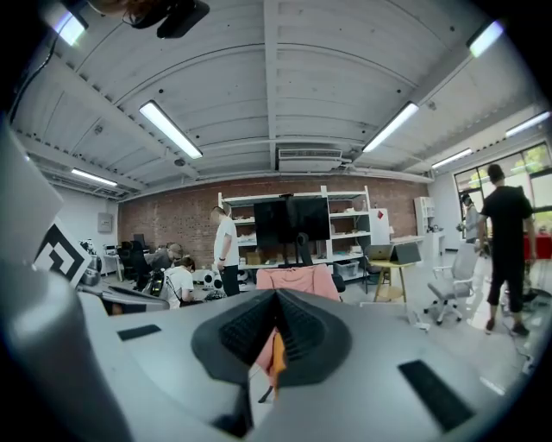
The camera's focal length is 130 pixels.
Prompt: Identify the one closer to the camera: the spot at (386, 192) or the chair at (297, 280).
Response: the chair at (297, 280)

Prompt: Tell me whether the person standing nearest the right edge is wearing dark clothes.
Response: Yes, dark clothes.

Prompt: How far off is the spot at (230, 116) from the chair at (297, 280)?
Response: 2.29 m

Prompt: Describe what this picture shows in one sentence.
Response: A fisheye view over a grey gripper shows a workshop-like room with several people, a brick wall, white shelving, dark screens, chairs and a pink cloth-like item in front of the gripper.

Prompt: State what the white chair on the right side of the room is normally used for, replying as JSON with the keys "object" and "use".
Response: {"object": "white chair", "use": "sitting on"}

